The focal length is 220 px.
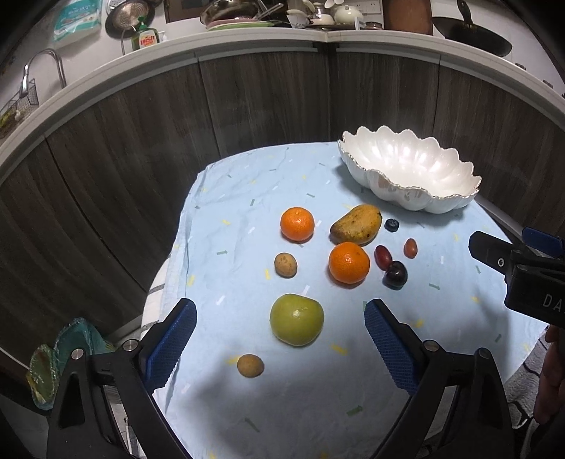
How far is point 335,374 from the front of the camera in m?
0.162

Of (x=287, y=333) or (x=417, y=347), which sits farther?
(x=287, y=333)

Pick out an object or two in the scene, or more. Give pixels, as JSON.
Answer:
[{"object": "tap", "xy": [60, 68]}, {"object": "wok", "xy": [471, 34]}, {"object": "soap bottle", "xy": [147, 38]}]

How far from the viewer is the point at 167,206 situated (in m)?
0.520

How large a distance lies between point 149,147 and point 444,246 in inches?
23.84

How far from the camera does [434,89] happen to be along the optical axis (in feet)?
1.131

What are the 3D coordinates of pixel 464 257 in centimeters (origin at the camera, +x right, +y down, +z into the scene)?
(26.2, 2.6, 22.5)

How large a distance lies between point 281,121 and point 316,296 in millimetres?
561

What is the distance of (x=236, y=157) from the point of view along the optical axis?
0.488 meters

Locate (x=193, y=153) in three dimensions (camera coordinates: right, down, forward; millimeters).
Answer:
(-220, -218, 490)

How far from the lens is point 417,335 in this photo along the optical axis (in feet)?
0.566

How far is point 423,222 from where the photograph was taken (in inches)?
11.16

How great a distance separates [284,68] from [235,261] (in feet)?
1.871

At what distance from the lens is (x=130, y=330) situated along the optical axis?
622mm

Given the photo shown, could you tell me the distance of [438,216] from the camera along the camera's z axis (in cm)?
28.6

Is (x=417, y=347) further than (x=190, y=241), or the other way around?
(x=190, y=241)

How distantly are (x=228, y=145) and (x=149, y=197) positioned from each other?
252 mm

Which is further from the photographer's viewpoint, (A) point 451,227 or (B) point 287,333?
(A) point 451,227
